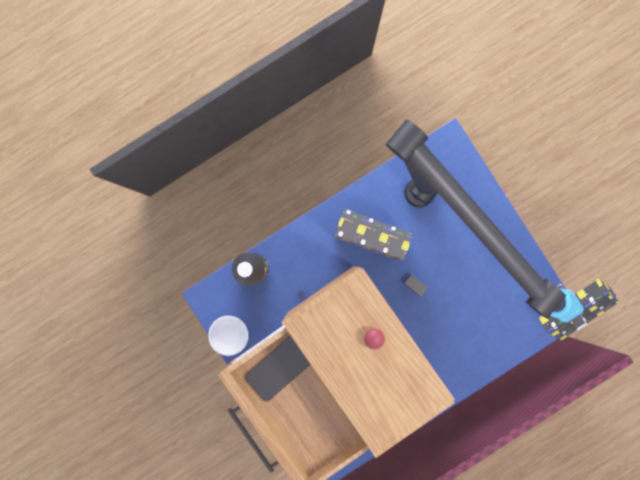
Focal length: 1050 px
- distance from camera to the block at (415, 285) (metres)? A rough figure will do.
- Roughly 2.5 meters.
- distance from camera to the box at (591, 308) (metres)? A rough figure will do.
- Roughly 2.3 meters.
- distance from camera to point (308, 325) (metres)? A rough figure will do.
- Roughly 2.2 meters.
